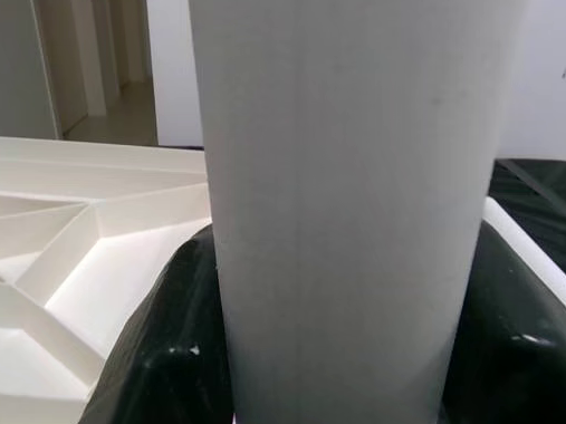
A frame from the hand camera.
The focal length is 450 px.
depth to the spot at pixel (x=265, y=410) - 2.6 in
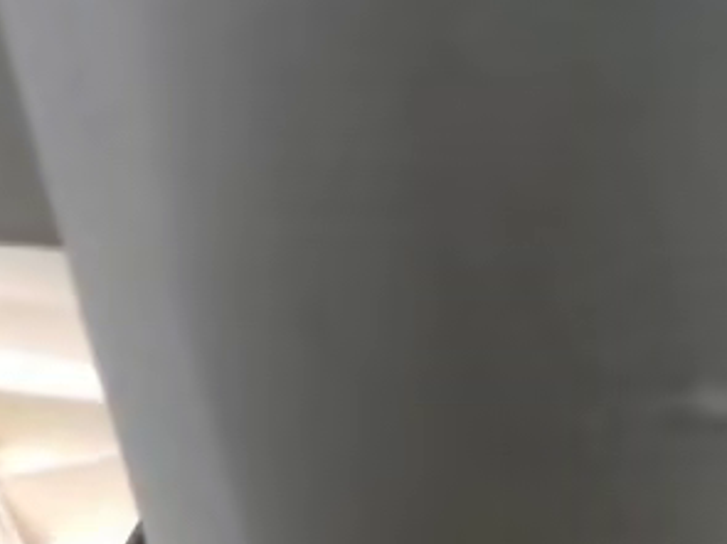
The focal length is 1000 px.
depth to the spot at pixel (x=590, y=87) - 1.5 in
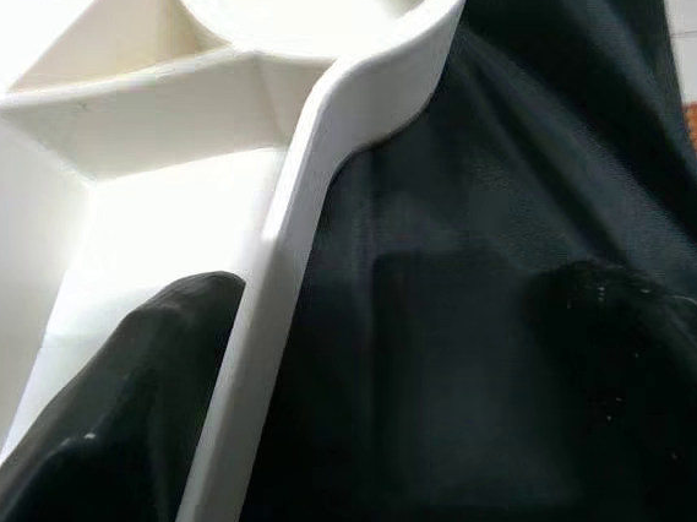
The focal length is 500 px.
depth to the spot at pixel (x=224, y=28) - 3.5 in
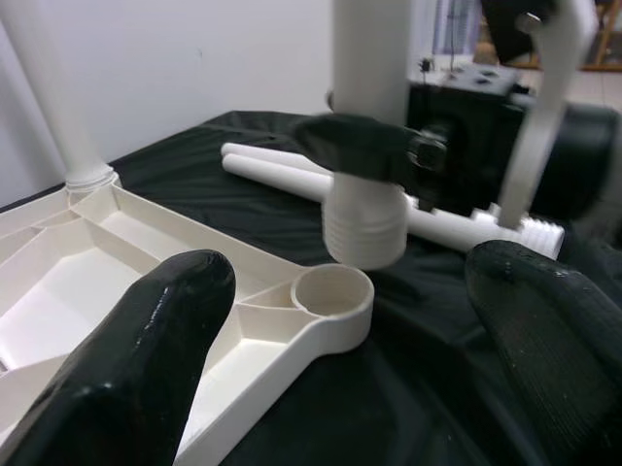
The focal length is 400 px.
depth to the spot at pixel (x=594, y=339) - 2.4 in
